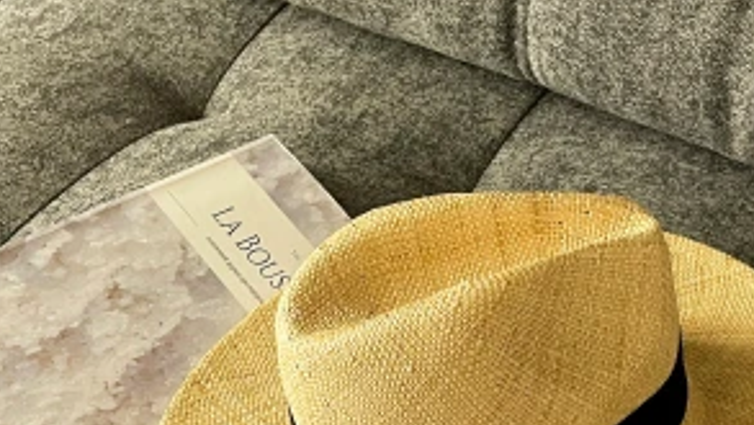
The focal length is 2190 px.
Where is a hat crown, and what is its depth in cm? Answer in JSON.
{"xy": [477, 333], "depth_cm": 94.8}
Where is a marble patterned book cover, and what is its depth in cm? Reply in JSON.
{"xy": [73, 343], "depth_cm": 117.3}
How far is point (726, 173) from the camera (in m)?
1.242
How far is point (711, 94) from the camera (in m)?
1.197
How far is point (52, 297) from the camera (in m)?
1.199
